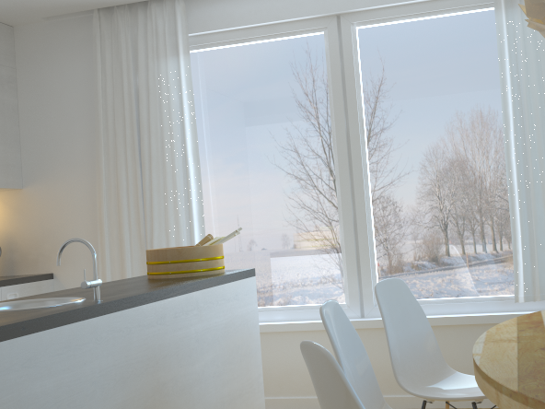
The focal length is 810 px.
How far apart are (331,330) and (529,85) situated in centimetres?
269

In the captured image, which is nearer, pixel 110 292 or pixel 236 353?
pixel 110 292

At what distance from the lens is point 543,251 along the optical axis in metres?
4.62

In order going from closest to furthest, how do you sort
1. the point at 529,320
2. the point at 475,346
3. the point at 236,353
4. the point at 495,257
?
the point at 475,346, the point at 529,320, the point at 236,353, the point at 495,257

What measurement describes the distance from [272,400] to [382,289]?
210cm

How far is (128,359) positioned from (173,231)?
2.55 metres

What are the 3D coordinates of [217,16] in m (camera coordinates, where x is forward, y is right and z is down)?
(5.31, -0.36, -1.23)

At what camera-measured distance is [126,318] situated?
2.77 metres

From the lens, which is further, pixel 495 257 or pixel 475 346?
pixel 495 257

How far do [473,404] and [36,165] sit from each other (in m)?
3.70

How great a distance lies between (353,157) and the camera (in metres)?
5.11

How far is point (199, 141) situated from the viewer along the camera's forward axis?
544 cm

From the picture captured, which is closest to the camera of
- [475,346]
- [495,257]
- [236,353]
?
[475,346]

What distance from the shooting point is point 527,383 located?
198 centimetres

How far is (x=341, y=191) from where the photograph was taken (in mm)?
5129

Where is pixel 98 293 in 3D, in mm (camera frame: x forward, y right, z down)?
(2715, -575, 294)

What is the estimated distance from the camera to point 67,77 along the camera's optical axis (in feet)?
18.5

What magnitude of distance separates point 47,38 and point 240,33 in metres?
1.41

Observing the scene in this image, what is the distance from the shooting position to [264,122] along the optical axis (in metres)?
5.31

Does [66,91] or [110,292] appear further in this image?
[66,91]

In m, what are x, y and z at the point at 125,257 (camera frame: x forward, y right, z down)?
(5.37, -0.96, 0.35)

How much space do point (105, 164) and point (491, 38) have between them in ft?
8.60

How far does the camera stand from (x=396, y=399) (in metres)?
4.96
